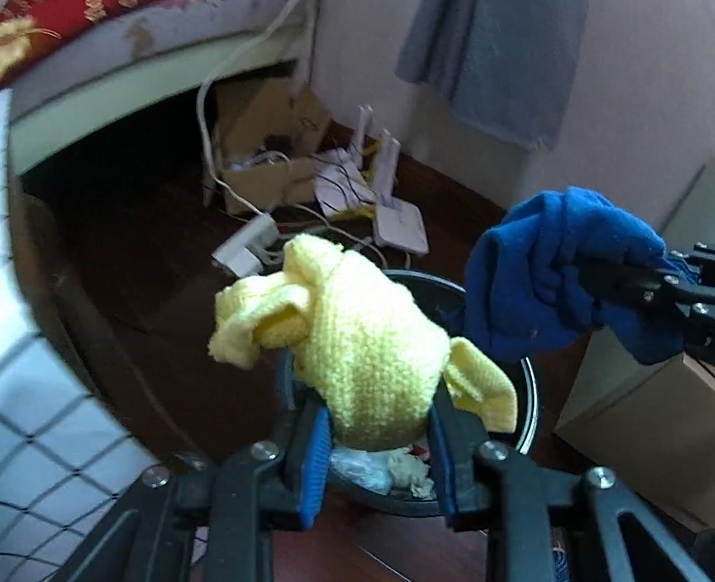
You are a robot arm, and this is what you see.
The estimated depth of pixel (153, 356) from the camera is 0.537 m.
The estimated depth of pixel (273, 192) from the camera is 0.741 m.
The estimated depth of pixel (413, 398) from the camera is 0.100 m.
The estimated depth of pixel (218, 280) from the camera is 0.650 m.
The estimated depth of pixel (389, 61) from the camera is 0.722 m.
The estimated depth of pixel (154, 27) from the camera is 0.453 m.
